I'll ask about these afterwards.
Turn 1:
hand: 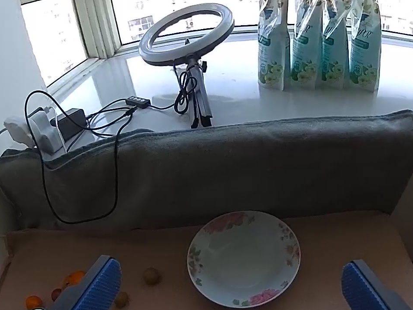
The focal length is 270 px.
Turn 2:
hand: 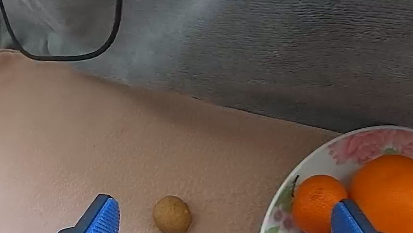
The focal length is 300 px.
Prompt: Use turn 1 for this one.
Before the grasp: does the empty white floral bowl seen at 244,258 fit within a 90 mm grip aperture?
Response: Nope

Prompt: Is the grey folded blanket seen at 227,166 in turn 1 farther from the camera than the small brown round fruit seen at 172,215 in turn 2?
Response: Yep

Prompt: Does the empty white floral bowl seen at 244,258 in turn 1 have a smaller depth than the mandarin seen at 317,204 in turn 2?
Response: Nope

